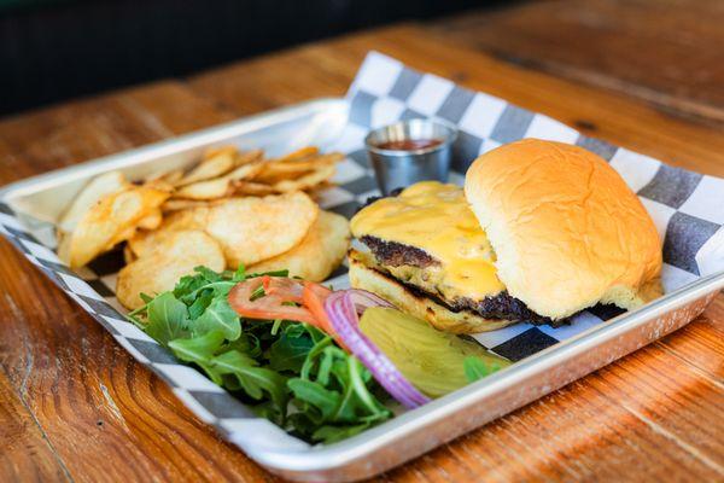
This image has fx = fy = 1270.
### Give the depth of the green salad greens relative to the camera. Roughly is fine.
57 centimetres.

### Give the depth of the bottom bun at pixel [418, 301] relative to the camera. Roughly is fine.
62 centimetres.

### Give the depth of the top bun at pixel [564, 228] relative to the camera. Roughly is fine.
58 centimetres.

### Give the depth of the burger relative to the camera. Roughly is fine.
58 centimetres.

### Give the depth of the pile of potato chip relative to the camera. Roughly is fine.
70 centimetres.

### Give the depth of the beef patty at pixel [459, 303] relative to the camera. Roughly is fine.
60 centimetres.

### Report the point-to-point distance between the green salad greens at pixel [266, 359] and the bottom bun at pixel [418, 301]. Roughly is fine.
9 centimetres.

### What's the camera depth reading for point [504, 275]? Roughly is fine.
59 centimetres.

